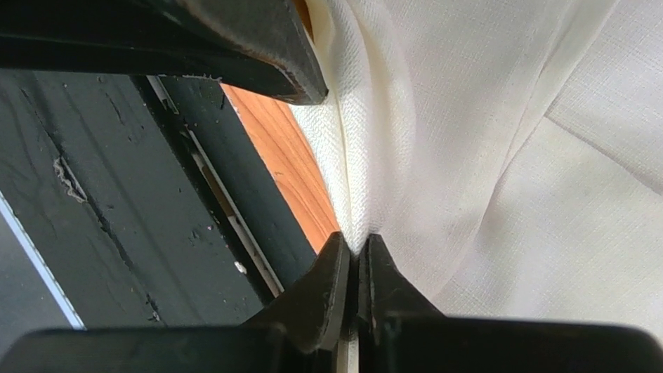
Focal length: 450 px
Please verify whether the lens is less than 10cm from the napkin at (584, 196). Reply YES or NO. NO
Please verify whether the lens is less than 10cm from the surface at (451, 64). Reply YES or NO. NO
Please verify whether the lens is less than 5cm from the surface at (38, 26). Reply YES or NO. NO
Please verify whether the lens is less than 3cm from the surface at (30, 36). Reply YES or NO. NO
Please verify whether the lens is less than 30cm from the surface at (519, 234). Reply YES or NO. YES
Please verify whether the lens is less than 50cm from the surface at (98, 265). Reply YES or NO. YES
